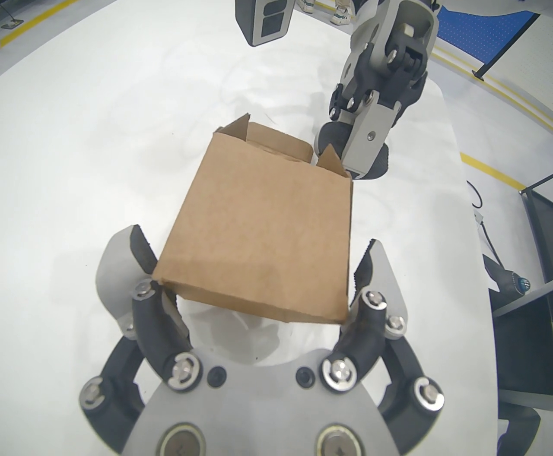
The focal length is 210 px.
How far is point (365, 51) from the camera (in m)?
0.12
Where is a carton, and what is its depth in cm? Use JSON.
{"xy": [263, 225], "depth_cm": 9.5}
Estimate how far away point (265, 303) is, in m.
0.08
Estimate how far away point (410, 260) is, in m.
0.21
